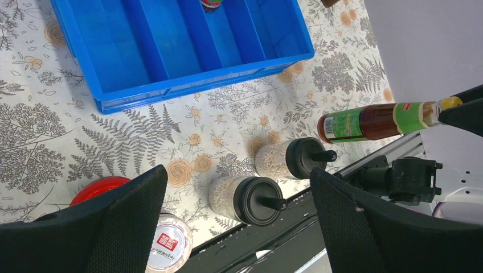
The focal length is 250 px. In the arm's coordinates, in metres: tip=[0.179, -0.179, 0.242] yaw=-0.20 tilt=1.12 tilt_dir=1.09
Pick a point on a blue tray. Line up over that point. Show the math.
Blue tray: pixel (155, 65)
Going straight down, the gripper lands at: (160, 176)
Gap right in the picture ≈ -0.022 m
Gap up in the picture ≈ 0.151 m
Picture right, in the arm's axes = (cos(yaw), sin(yaw)) = (cos(-0.20), sin(-0.20)) = (0.980, -0.199)
Picture up, in the arm's axes = (-sin(yaw), cos(yaw)) = (0.199, 0.980)
Move = gap right × picture right + gap up × picture up = -0.022 × (0.980, -0.199) + 0.151 × (0.199, 0.980) = (0.008, 0.152) m
Goal = tip + move = (0.179, -0.179) + (0.008, 0.152) = (0.187, -0.027) m
Distance to move = √(0.008² + 0.152²) = 0.152 m
Lined up to begin with (within 0.02 m)? 0.152 ≥ 0.02, so no
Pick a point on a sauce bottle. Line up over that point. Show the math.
Sauce bottle: pixel (373, 122)
Going straight down, the gripper lands at: (160, 176)
Gap right in the picture ≈ 0.252 m
Gap up in the picture ≈ 0.075 m
Picture right, in the arm's axes = (cos(yaw), sin(yaw)) = (cos(-0.20), sin(-0.20)) = (0.980, -0.199)
Picture up, in the arm's axes = (-sin(yaw), cos(yaw)) = (0.199, 0.980)
Move = gap right × picture right + gap up × picture up = 0.252 × (0.980, -0.199) + 0.075 × (0.199, 0.980) = (0.262, 0.023) m
Goal = tip + move = (0.179, -0.179) + (0.262, 0.023) = (0.441, -0.156) m
Distance to move = √(0.262² + 0.023²) = 0.263 m
Lined up to begin with (within 0.02 m)? 0.263 ≥ 0.02, so no
